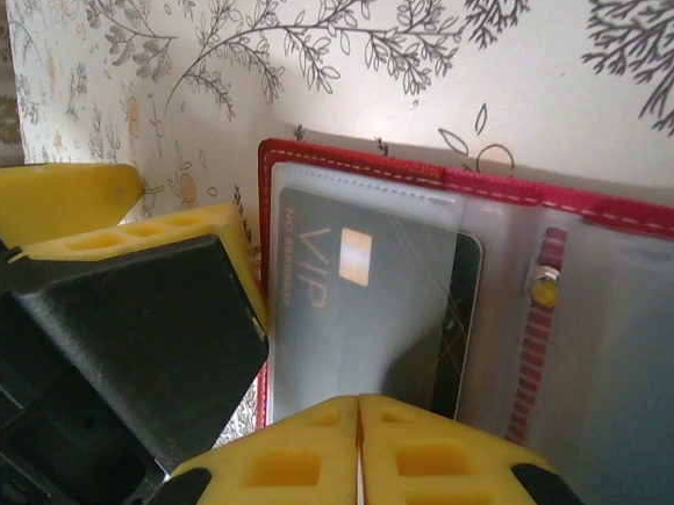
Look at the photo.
**Question:** Do you think the point at (50, 115) or the black credit card at (361, 301) is closer to the camera? Use a full sentence.
**Answer:** Of the point at (50, 115) and the black credit card at (361, 301), nearest the camera position is the black credit card at (361, 301).

**Question:** Distance of the point at (5, 375) from the lens (cm)? Use a full sentence.
**Answer:** The distance from the camera to the point at (5, 375) comes out to 7.9 centimetres.

**Question:** How far from the black credit card at (361, 301) is the point at (70, 282) (cm)? Reply in plain English.
**Answer:** Straight-line distance, the point at (70, 282) to the black credit card at (361, 301): 5.4 centimetres.

**Question:** How far does the camera sit from the point at (566, 476) (cm)? Use a full sentence.
**Answer:** The estimated depth of the point at (566, 476) from the camera is 7.6 centimetres.

